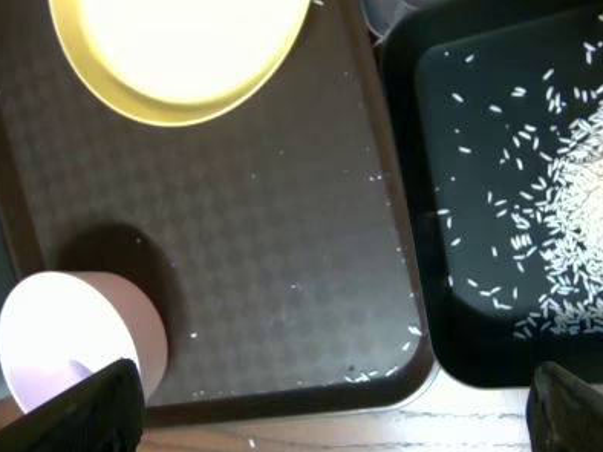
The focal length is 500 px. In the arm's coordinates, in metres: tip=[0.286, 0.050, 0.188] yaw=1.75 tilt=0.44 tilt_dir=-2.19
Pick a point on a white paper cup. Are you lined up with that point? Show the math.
White paper cup: at (80, 317)
Going straight down, the gripper lands at: (439, 245)
Gap right in the image ≈ -0.253 m
Gap up in the image ≈ -0.067 m
Image right, in the arm's axes = (cos(yaw), sin(yaw)) = (cos(1.75), sin(1.75)) = (-0.178, 0.984)
Image up, in the arm's axes = (-sin(yaw), cos(yaw)) = (-0.984, -0.178)
Move = gap right × image right + gap up × image up = -0.253 × (-0.178, 0.984) + (-0.067) × (-0.984, -0.178) = (0.111, -0.237) m
Goal = tip + move = (0.286, 0.050) + (0.111, -0.237) = (0.397, -0.187) m
Length of the move = √(0.111² + (-0.237)²) = 0.262 m
Lined up (within 0.02 m)? 0.262 ≥ 0.02, so no
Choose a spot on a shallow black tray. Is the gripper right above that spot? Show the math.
Shallow black tray: at (522, 25)
Going straight down, the gripper lands at: (439, 245)
Gap right in the image ≈ 0.039 m
Gap up in the image ≈ 0.116 m
Image right, in the arm's axes = (cos(yaw), sin(yaw)) = (cos(1.75), sin(1.75)) = (-0.178, 0.984)
Image up, in the arm's axes = (-sin(yaw), cos(yaw)) = (-0.984, -0.178)
Move = gap right × image right + gap up × image up = 0.039 × (-0.178, 0.984) + 0.116 × (-0.984, -0.178) = (-0.121, 0.018) m
Goal = tip + move = (0.286, 0.050) + (-0.121, 0.018) = (0.165, 0.068) m
Length of the move = √((-0.121)² + 0.018²) = 0.122 m
Lined up (within 0.02 m)? 0.122 ≥ 0.02, so no
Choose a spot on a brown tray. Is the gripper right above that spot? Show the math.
Brown tray: at (239, 209)
Going straight down, the gripper lands at: (439, 245)
Gap right in the image ≈ -0.126 m
Gap up in the image ≈ 0.016 m
Image right, in the arm's axes = (cos(yaw), sin(yaw)) = (cos(1.75), sin(1.75)) = (-0.178, 0.984)
Image up, in the arm's axes = (-sin(yaw), cos(yaw)) = (-0.984, -0.178)
Move = gap right × image right + gap up × image up = -0.126 × (-0.178, 0.984) + 0.016 × (-0.984, -0.178) = (0.007, -0.127) m
Goal = tip + move = (0.286, 0.050) + (0.007, -0.127) = (0.293, -0.077) m
Length of the move = √(0.007² + (-0.127)²) = 0.127 m
Lined up (within 0.02 m)? 0.127 ≥ 0.02, so no
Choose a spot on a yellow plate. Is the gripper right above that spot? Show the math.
Yellow plate: at (178, 19)
Going straight down, the gripper lands at: (439, 245)
Gap right in the image ≈ -0.164 m
Gap up in the image ≈ 0.135 m
Image right, in the arm's axes = (cos(yaw), sin(yaw)) = (cos(1.75), sin(1.75)) = (-0.178, 0.984)
Image up, in the arm's axes = (-sin(yaw), cos(yaw)) = (-0.984, -0.178)
Move = gap right × image right + gap up × image up = -0.164 × (-0.178, 0.984) + 0.135 × (-0.984, -0.178) = (-0.104, -0.185) m
Goal = tip + move = (0.286, 0.050) + (-0.104, -0.185) = (0.182, -0.135) m
Length of the move = √((-0.104)² + (-0.185)²) = 0.212 m
Lined up (within 0.02 m)? 0.212 ≥ 0.02, so no
